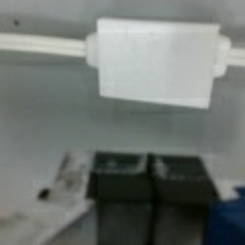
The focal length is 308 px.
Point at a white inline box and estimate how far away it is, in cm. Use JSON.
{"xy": [154, 64], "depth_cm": 11.5}
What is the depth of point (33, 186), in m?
0.176
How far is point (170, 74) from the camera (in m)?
0.116
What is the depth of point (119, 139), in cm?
16.0
